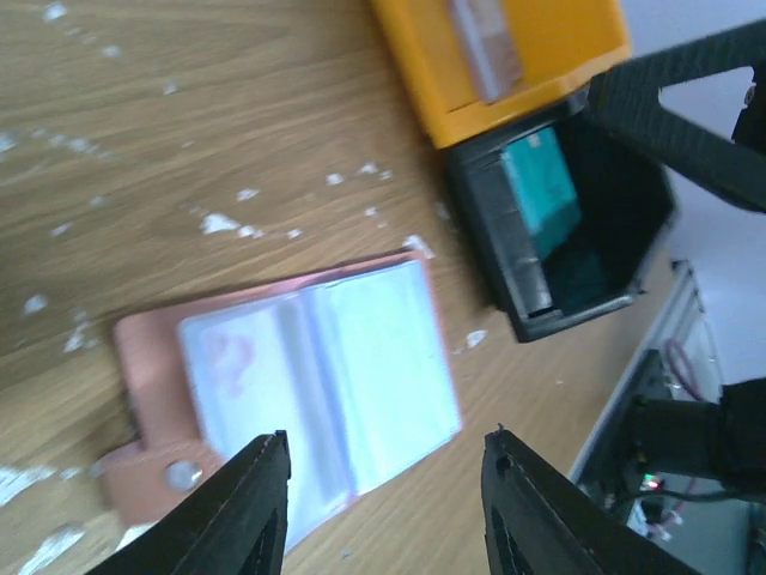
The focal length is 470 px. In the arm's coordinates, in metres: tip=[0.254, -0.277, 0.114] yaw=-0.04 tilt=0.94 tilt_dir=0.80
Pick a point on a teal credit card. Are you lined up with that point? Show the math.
Teal credit card: pixel (533, 161)
Going straight down, the gripper lands at: (206, 432)
Error right in the picture ≈ 0.223 m
Error up in the picture ≈ 0.172 m
Picture right, in the arm's axes = (cos(yaw), sin(yaw)) = (cos(-0.04), sin(-0.04)) = (0.999, -0.040)
Picture up, in the arm's axes = (-sin(yaw), cos(yaw)) = (0.040, 0.999)
Move = error right × picture right + error up × picture up = 0.223 × (0.999, -0.040) + 0.172 × (0.040, 0.999) = (0.230, 0.163) m
New position = tip + move = (0.254, -0.277) + (0.230, 0.163) = (0.484, -0.114) m
Distance to move = √(0.230² + 0.163²) = 0.282 m
Lined up (within 0.02 m)? 0.282 ≥ 0.02, so no
